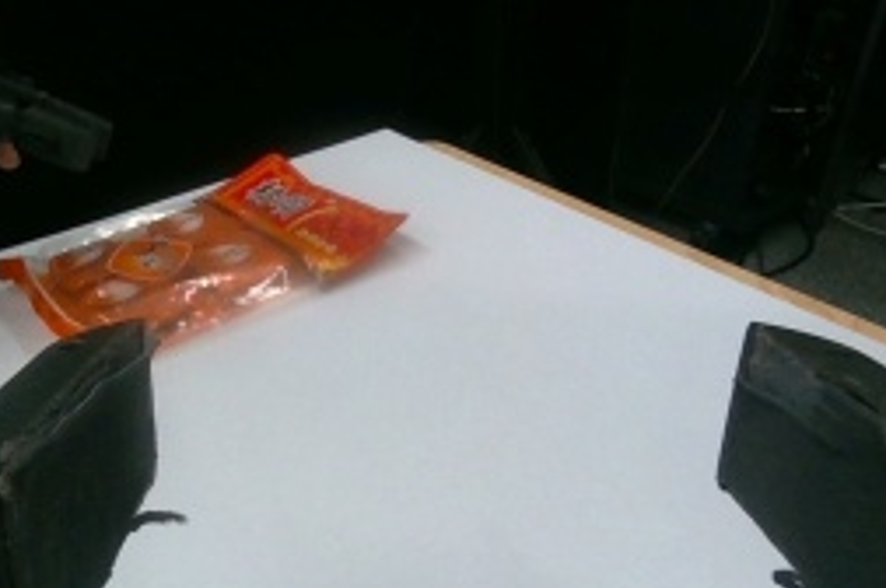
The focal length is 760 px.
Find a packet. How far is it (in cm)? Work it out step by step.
Pixel: (176, 271)
Edge pixels: (42, 317), (353, 198)
Size in the image = sqrt((353 - 42)^2 + (317 - 198)^2) = 333 px
Real size ≈ 24.6 cm
Depth = focal length * real size / size in the image = 760 * 24.6 / 333 = 56.1 cm
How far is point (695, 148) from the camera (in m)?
1.544
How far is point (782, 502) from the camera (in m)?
0.088
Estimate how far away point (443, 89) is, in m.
1.678
